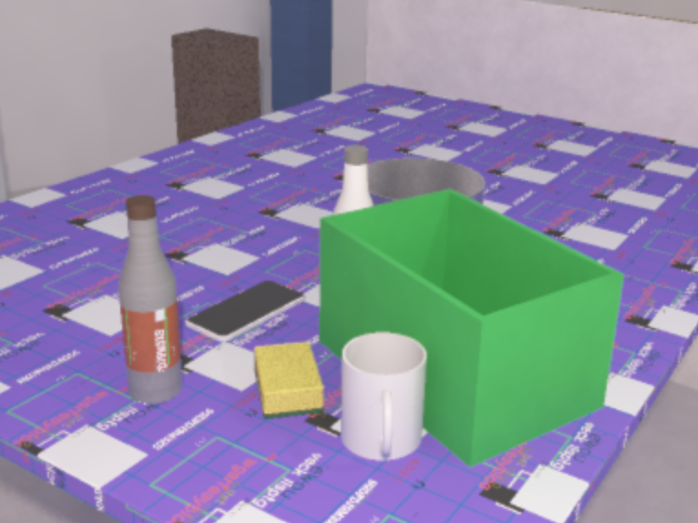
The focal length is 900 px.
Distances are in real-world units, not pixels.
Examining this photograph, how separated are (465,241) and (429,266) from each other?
0.217ft

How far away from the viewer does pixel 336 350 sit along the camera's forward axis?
3.674 ft

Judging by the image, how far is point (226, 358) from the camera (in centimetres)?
111.7

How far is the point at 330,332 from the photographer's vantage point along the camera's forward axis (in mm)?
1122

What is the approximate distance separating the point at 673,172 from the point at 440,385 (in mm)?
1052

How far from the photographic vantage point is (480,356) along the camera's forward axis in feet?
2.856

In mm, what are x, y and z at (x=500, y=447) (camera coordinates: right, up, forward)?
(158, -195, 942)

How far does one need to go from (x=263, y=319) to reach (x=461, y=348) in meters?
0.375

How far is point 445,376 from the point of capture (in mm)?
927

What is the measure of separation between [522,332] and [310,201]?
76.1 cm

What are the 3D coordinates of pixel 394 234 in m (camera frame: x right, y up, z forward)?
(0.058, 0.035, 1.144)

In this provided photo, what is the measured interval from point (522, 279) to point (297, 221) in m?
0.525

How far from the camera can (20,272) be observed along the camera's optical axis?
4.340 ft

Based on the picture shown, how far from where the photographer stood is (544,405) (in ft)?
3.144

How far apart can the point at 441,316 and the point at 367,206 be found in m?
0.276

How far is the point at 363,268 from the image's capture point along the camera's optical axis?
1020 mm

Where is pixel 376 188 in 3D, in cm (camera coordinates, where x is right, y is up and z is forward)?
(4.4, 11.8, 145.6)

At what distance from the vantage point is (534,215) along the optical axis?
1.549 m
